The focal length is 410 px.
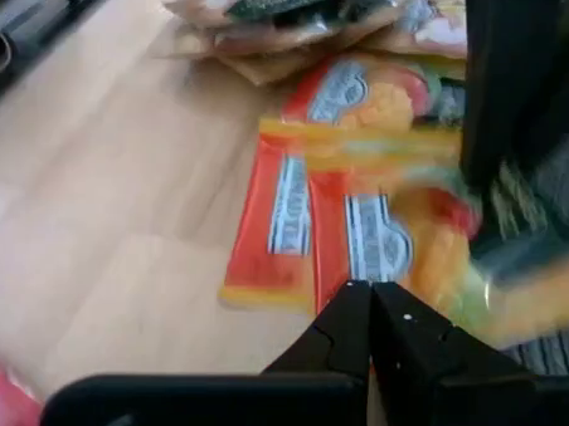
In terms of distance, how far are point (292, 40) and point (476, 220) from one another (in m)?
0.076

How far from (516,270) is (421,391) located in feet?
0.136

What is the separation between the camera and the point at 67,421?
39mm

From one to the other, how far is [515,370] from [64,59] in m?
0.148

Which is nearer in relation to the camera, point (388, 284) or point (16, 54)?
point (388, 284)

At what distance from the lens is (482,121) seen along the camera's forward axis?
91 mm

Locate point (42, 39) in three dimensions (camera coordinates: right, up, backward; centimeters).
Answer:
(-7.8, 5.6, -14.2)

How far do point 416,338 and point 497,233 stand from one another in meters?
0.039

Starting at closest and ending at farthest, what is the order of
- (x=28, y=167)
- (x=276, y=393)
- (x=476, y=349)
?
(x=276, y=393) → (x=476, y=349) → (x=28, y=167)

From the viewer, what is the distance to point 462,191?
9.7 cm

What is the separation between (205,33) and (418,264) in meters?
0.099

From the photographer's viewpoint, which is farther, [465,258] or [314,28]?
[314,28]

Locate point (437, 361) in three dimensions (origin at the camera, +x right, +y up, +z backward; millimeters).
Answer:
(24, -23, -61)

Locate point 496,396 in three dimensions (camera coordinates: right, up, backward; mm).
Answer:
(22, -20, -41)

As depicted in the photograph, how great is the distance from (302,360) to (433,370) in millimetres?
20

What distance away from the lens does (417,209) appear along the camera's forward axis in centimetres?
9.7

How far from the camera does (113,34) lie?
142 millimetres

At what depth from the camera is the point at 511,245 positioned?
0.294 ft

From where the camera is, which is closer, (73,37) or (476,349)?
(476,349)

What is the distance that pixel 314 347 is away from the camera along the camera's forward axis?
6.7 centimetres

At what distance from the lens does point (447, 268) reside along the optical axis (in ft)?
0.293

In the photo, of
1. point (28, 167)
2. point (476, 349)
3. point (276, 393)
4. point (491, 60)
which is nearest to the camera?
point (276, 393)

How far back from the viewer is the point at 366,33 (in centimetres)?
12.6
